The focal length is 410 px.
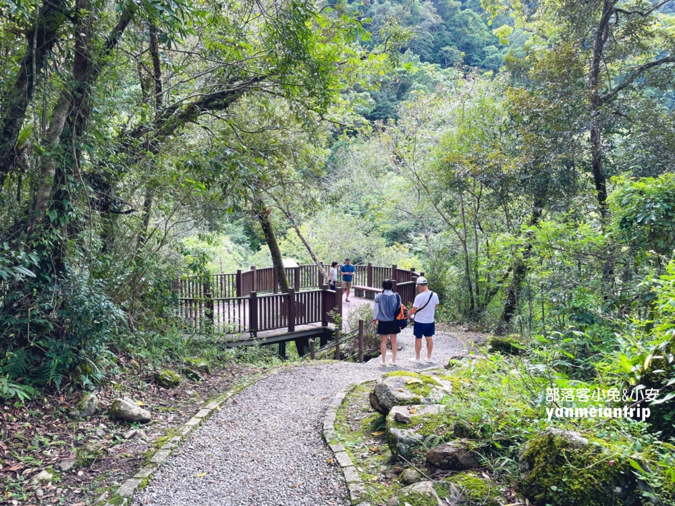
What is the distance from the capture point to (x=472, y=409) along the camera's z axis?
134 inches

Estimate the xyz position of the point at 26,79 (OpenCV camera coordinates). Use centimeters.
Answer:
(-324, -181, 432)

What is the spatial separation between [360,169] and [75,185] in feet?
56.1

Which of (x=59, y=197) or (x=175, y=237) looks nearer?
(x=59, y=197)

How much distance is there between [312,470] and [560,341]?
3.12 meters

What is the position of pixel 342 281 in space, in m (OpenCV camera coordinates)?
(0.19, 1.07, 15.50)

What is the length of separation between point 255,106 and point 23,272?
6364 millimetres

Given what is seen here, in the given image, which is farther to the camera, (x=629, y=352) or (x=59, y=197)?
(x=59, y=197)

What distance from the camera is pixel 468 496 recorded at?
274 centimetres

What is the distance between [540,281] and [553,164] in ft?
9.98

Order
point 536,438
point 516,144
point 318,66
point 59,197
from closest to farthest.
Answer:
1. point 536,438
2. point 59,197
3. point 318,66
4. point 516,144

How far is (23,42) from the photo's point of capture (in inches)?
173

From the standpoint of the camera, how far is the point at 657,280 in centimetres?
385

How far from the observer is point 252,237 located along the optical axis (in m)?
26.9

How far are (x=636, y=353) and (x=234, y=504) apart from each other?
127 inches

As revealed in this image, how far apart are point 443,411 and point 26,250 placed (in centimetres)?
458

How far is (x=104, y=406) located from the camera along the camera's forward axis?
4.82 m

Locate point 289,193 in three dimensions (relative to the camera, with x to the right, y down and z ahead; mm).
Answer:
(-1265, -1569, 11023)

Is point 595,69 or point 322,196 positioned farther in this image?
point 322,196

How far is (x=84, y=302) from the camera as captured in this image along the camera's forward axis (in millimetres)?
4633

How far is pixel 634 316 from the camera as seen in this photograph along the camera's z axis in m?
4.93

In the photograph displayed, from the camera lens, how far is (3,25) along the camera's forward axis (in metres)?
4.39

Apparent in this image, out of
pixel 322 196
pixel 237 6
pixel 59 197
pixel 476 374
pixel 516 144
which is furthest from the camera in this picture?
pixel 322 196
